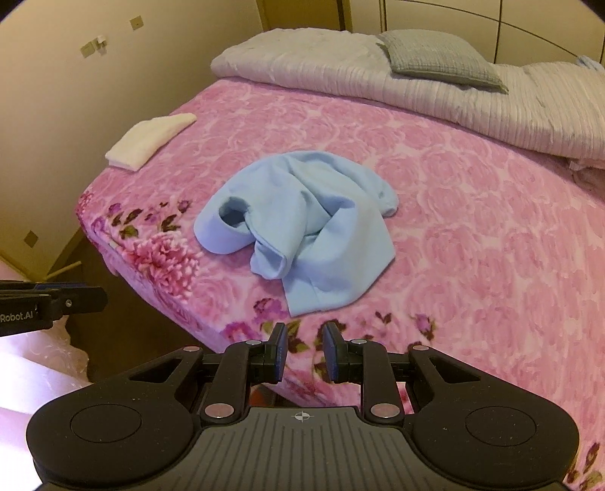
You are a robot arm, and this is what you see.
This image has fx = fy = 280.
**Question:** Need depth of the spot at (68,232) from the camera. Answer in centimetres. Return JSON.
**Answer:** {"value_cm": 145}

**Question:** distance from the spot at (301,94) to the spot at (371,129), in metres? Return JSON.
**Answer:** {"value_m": 0.37}

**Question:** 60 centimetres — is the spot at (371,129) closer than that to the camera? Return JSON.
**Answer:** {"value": false}

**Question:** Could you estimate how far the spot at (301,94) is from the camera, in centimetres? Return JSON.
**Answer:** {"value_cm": 93}

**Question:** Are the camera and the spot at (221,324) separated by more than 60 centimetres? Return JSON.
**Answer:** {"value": false}

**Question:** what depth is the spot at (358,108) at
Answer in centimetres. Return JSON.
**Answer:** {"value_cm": 82}

